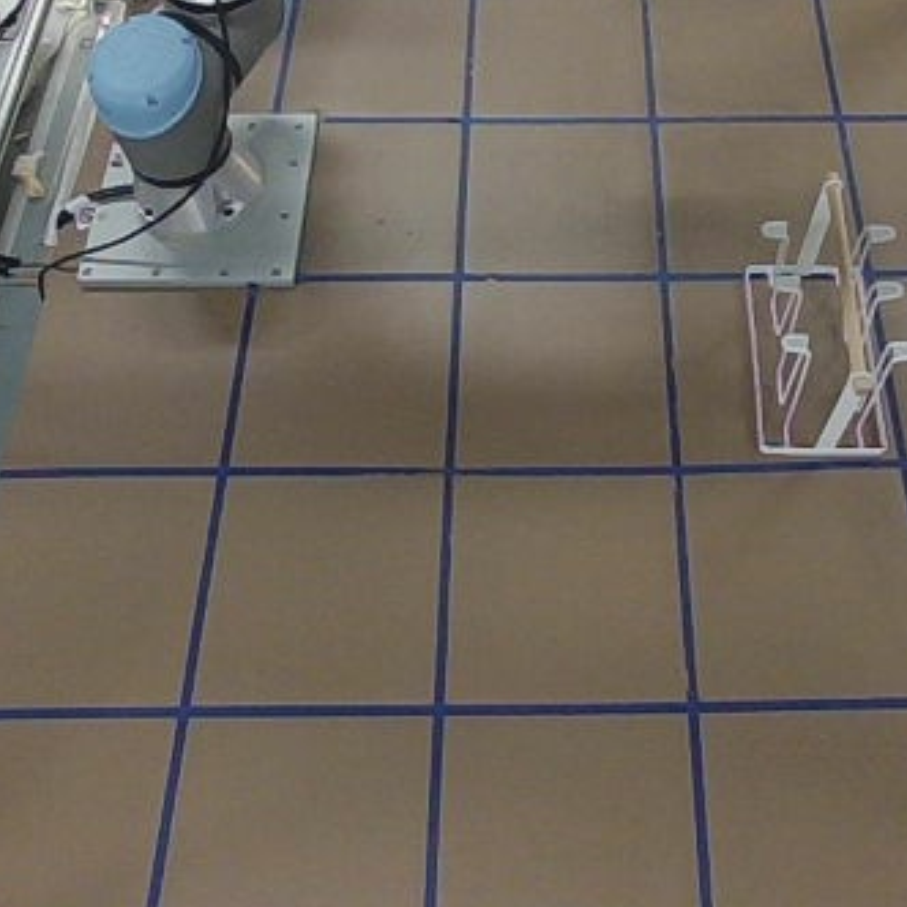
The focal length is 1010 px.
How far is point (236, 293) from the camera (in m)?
1.175
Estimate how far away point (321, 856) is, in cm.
88.8
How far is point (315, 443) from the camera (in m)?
1.084
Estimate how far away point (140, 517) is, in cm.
104.1
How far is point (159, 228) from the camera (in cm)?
118.0
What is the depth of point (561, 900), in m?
0.869
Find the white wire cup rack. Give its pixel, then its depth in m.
(820, 367), 1.117 m
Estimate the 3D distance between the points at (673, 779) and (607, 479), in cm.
29.4
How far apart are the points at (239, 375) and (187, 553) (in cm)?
20.2
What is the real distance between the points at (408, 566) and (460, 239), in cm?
40.1
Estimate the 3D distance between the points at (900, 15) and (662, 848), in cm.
109.2
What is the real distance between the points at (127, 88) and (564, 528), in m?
0.629
